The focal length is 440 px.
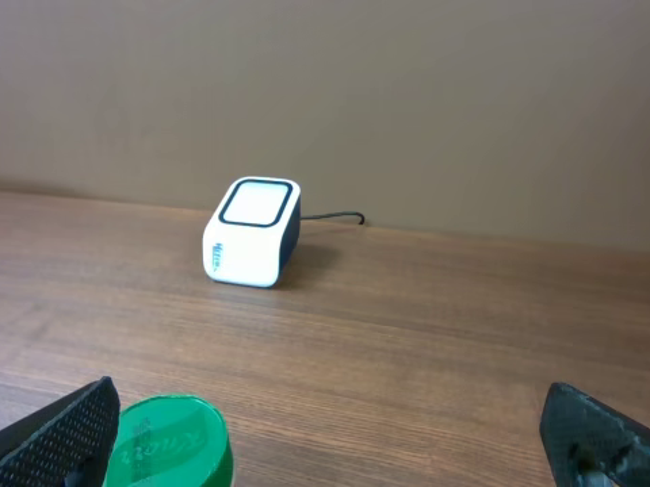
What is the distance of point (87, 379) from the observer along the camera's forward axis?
1.179 feet

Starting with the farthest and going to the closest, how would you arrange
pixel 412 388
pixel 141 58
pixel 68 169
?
pixel 68 169 > pixel 141 58 > pixel 412 388

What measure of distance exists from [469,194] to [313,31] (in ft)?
0.956

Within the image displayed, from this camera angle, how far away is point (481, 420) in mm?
321

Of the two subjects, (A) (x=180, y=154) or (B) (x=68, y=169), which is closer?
(A) (x=180, y=154)

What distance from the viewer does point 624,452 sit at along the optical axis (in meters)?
0.068

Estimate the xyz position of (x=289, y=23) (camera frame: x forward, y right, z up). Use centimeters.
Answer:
(55.0, -4.5, 27.7)

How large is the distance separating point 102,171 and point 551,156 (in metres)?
0.669

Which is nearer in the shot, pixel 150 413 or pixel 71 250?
pixel 150 413

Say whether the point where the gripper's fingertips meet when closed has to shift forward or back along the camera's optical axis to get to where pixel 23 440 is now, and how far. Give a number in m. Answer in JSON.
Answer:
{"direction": "back", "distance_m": 0.027}

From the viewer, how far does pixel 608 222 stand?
562 mm

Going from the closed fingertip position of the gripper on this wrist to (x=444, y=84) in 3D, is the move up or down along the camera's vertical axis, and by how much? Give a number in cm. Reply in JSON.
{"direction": "up", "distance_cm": 23.1}

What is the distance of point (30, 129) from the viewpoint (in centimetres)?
71.4

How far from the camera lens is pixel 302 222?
64.2cm

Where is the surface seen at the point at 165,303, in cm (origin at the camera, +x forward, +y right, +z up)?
(45.6, -16.4, -6.2)

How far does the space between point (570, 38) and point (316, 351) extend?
0.443m

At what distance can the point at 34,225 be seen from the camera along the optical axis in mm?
643

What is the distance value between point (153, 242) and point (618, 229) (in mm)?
610

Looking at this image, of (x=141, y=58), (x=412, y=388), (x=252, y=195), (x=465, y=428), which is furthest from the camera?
(x=141, y=58)

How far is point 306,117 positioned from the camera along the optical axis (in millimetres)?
597

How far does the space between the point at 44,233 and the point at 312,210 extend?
37.7cm

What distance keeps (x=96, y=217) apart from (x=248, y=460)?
20.21 inches

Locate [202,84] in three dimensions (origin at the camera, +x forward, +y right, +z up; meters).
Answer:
(0.611, -0.170, 0.222)

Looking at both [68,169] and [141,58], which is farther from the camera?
[68,169]

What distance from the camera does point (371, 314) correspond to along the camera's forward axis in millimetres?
440

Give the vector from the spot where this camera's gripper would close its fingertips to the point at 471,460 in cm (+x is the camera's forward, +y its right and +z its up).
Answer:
(19.6, 9.7, -11.1)

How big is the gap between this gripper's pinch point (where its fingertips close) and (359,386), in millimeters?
270
